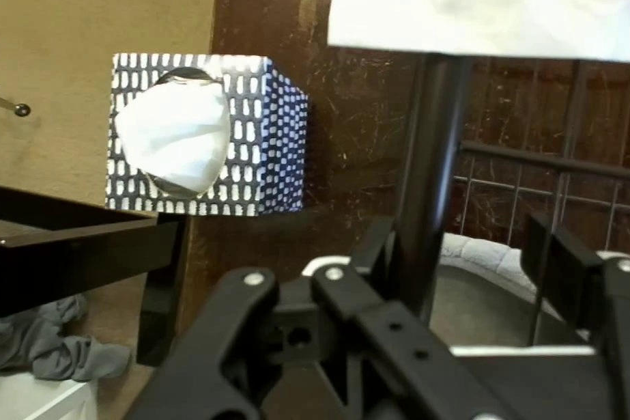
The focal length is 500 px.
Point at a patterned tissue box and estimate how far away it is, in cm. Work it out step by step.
Location: (256, 188)
Edges: (203, 214), (210, 54)
Size in the image = √((210 − 203)² + (214 − 54)²) = 160 px
Real size ≈ 11.1 cm
Depth = focal length × real size / size in the image = 500 × 11.1 / 160 = 34.7 cm
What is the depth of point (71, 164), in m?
1.328
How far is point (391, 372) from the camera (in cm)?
8.8
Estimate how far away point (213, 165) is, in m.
0.346
